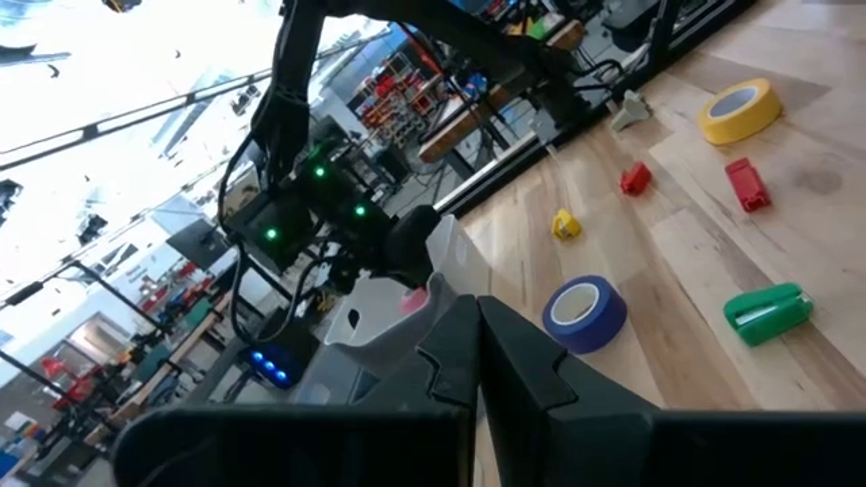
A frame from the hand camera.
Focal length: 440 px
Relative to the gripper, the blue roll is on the right.
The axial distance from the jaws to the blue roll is 8.3 in.
